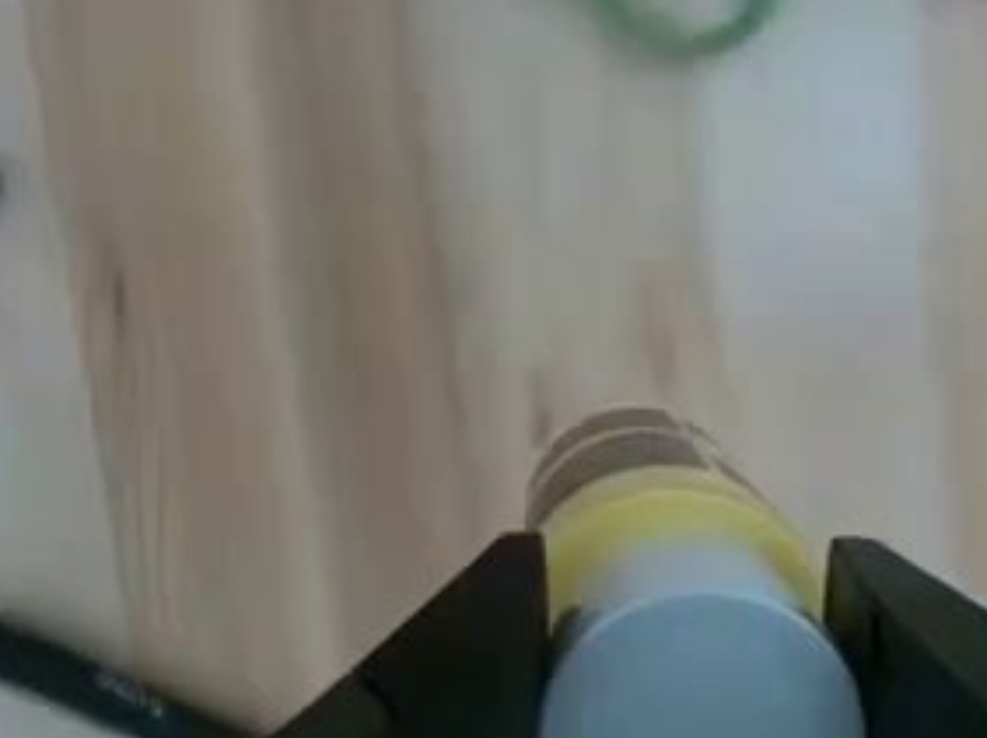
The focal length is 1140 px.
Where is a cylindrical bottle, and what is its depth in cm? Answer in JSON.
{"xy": [701, 704], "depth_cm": 8.6}
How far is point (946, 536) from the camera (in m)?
0.23
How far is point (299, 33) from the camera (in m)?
0.23
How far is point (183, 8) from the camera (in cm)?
22.5
